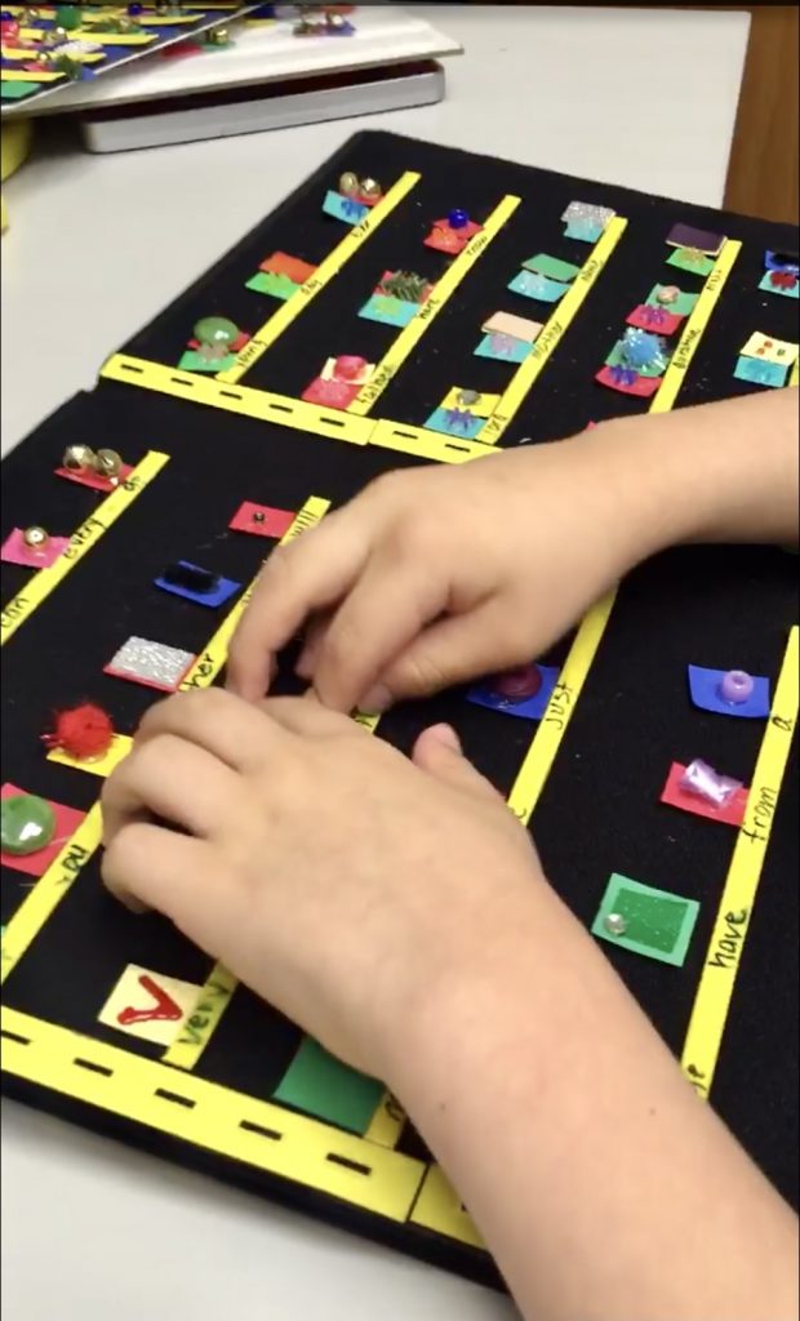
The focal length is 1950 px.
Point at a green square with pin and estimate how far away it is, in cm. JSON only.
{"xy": [645, 920], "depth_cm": 47.0}
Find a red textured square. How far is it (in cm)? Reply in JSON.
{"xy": [701, 804], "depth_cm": 49.3}
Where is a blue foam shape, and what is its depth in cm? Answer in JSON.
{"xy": [518, 707], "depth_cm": 51.6}
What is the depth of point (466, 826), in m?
0.45
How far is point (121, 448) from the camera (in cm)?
59.5
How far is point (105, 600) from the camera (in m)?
0.55
